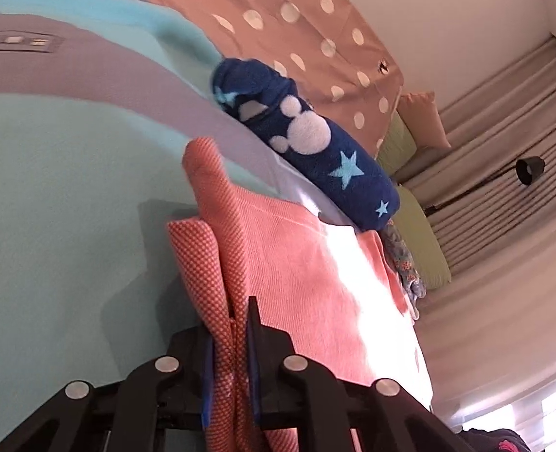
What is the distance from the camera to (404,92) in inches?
53.01

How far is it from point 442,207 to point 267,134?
53.70 inches

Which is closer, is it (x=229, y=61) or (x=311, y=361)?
(x=311, y=361)

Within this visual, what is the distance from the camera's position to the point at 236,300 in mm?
104

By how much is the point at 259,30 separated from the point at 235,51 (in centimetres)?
23.7

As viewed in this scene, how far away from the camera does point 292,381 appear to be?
73 millimetres

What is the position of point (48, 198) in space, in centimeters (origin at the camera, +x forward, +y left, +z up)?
(11.2, 10.8, 1.4)

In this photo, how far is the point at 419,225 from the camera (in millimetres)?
1308

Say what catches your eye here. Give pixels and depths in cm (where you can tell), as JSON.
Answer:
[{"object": "brown polka-dot cover", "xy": [260, 11], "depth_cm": 71.6}, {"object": "coral-pink knit garment", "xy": [298, 284]}]

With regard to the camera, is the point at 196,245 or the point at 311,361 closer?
the point at 311,361

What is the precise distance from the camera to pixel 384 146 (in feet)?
4.396

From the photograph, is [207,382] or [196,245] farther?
[196,245]

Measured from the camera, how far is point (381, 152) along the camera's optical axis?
135.5 cm

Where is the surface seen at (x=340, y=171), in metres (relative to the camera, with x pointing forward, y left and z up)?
(0.428, -0.092, 0.080)

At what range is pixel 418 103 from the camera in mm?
1265

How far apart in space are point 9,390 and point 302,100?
0.423 m

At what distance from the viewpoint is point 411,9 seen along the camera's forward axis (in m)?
1.022

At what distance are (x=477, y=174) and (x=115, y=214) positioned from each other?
171.1 centimetres
